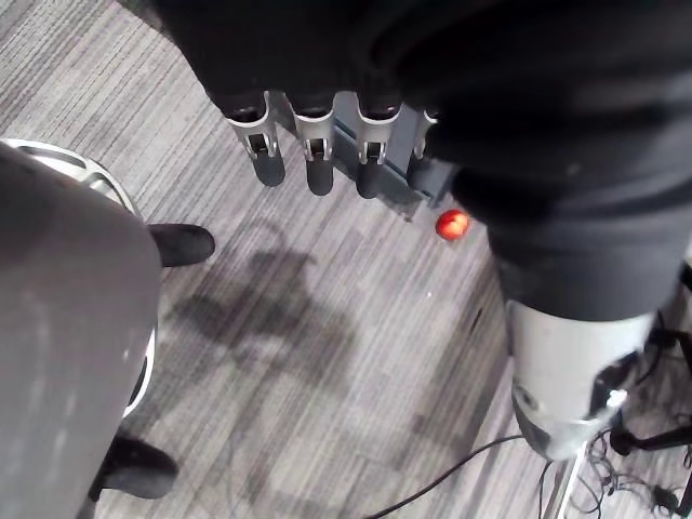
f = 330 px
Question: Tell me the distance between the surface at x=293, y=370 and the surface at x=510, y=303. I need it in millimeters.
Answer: It comes to 566mm.

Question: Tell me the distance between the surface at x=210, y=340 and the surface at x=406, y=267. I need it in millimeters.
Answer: It comes to 394mm.

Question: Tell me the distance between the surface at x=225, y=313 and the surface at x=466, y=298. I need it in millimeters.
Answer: It comes to 501mm.

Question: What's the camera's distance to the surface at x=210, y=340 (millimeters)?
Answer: Its depth is about 558mm.

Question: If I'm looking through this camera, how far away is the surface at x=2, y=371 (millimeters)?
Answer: About 107mm.

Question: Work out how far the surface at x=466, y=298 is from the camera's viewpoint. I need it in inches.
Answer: Depth: 29in.

